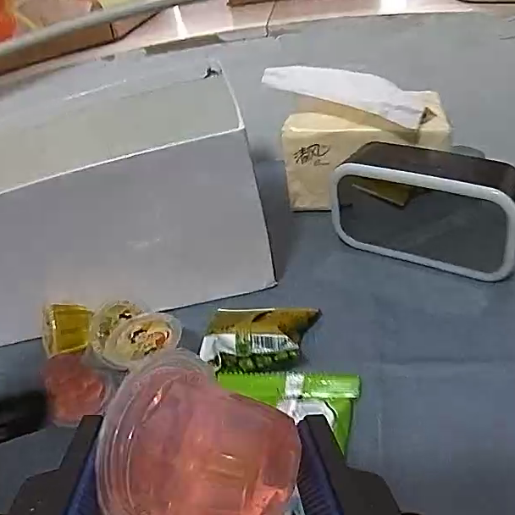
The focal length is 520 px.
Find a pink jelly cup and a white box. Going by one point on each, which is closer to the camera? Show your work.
Pink jelly cup: at (201, 456), depth ~ 10.0 cm
White box: at (74, 219), depth ~ 32.0 cm
Compare the depths: 10.0 < 32.0
Closer to the camera: pink jelly cup
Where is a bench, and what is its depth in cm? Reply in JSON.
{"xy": [463, 389], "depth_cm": 25.7}
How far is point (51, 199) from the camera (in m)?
0.31
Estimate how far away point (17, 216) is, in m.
0.32
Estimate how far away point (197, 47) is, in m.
0.54
